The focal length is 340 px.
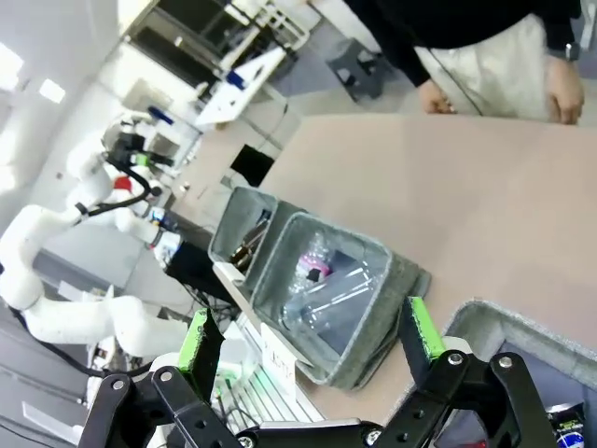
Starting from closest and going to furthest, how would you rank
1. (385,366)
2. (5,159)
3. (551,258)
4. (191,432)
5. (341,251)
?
(191,432), (551,258), (385,366), (341,251), (5,159)

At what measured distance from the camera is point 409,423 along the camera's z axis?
0.235 feet

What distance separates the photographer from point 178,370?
0.327ft

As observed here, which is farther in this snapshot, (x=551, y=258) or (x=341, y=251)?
(x=341, y=251)

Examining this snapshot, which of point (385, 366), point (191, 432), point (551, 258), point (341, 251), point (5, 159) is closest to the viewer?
point (191, 432)

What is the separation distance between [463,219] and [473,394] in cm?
38.2

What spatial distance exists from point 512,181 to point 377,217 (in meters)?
0.247

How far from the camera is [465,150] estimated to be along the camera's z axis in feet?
1.503

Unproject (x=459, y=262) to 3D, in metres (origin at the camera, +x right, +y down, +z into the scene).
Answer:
(0.214, 0.037, 0.400)

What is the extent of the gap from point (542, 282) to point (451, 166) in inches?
9.30

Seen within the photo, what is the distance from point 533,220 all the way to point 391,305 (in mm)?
205

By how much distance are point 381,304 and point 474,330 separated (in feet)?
0.408

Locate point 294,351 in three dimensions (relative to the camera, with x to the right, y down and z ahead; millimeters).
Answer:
(2, 169, 473)

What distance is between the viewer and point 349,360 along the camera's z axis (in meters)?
0.398

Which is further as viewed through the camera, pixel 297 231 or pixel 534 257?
pixel 297 231

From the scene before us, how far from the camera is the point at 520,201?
35.3 cm

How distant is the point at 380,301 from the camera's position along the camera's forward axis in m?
0.390

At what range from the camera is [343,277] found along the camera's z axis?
55.1 cm

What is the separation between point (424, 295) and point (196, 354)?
0.378m

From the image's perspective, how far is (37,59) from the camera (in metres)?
2.136

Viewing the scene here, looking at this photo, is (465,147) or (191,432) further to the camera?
(465,147)

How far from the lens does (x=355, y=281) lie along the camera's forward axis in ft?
1.738

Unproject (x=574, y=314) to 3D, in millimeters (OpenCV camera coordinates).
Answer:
(285, 81, 252)
